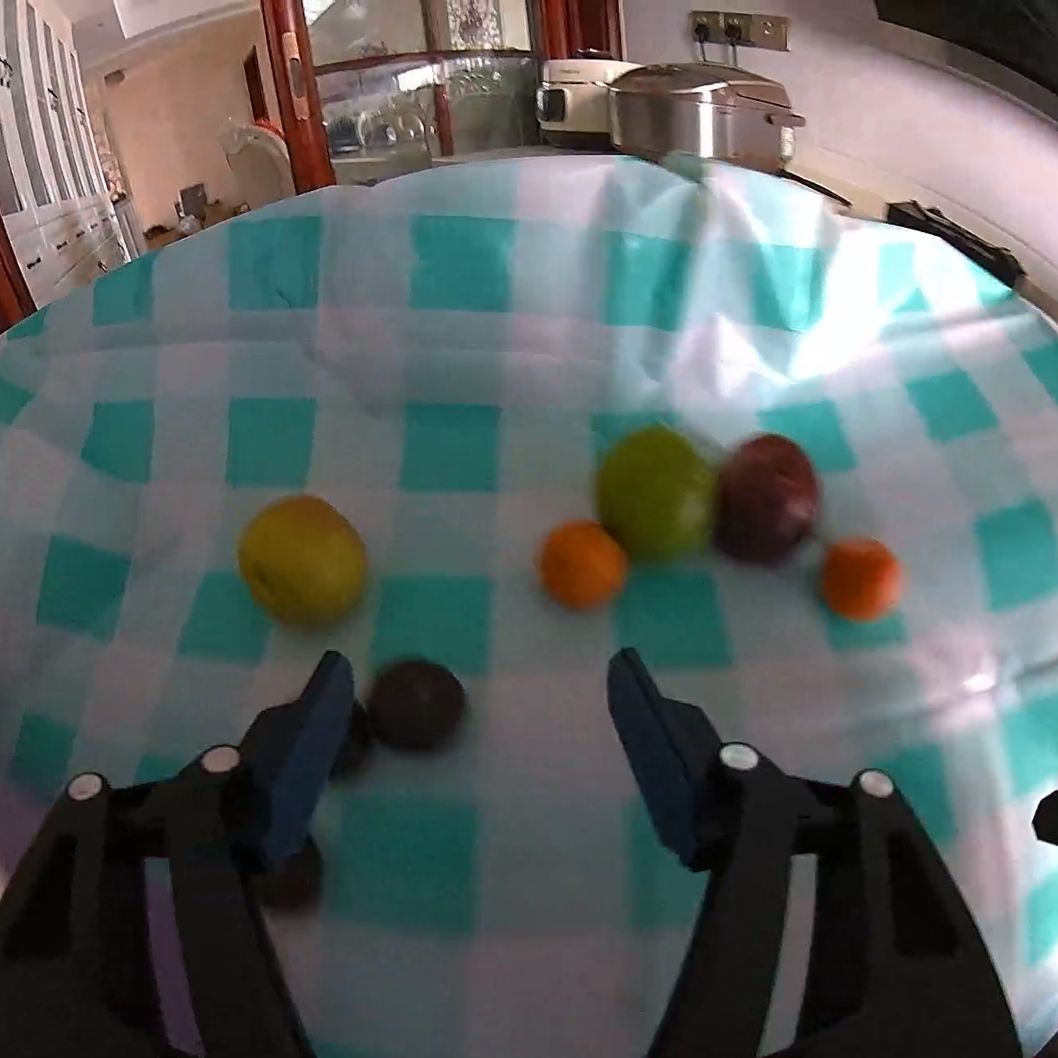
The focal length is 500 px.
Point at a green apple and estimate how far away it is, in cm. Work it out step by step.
Location: (655, 504)
Edge pixels: (655, 424), (655, 562)
Size in pixels = 562 − 424 = 138 px
Actual size ≈ 6.3 cm
Depth = focal length × actual size ÷ size in pixels = 500 × 6.3 ÷ 138 = 22.8 cm
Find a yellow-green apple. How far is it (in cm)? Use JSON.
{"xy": [302, 559], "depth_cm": 20.4}
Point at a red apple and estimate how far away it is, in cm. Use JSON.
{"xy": [768, 509], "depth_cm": 21.0}
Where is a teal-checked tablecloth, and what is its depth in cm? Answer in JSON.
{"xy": [452, 456], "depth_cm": 29.2}
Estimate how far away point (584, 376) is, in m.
0.283
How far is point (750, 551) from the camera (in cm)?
22.6
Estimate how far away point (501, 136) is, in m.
1.105
